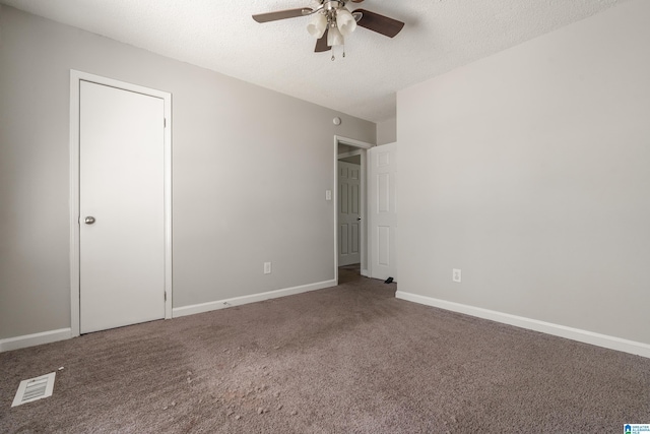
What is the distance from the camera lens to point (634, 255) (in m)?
1.96

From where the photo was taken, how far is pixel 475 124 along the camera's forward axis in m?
2.76

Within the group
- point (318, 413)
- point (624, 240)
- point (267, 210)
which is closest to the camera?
point (318, 413)

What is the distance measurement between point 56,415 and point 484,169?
3320mm

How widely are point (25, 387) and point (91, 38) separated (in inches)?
97.7

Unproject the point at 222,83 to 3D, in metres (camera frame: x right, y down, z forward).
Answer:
(-1.05, -1.37, 3.02)

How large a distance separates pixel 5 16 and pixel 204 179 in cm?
169

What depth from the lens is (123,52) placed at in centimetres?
248

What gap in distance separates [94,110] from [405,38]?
101 inches

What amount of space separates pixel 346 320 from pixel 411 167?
1.81m

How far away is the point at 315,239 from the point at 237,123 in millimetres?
1652

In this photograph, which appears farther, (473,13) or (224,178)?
(224,178)

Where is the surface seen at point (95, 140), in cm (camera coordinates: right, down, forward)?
(-184, -61, 235)

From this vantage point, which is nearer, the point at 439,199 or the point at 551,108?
the point at 551,108

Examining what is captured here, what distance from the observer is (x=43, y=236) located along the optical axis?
216cm

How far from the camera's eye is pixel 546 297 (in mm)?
2332

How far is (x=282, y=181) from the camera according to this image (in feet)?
11.5

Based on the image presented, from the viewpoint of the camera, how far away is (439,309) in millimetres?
2959

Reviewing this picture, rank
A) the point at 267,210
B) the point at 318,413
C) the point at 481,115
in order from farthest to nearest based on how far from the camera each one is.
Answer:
the point at 267,210, the point at 481,115, the point at 318,413

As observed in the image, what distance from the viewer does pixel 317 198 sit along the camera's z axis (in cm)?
381

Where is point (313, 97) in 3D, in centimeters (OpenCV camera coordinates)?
(-14, -146, 359)

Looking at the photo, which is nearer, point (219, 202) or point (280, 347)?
point (280, 347)

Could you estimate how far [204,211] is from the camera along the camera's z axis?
290 centimetres
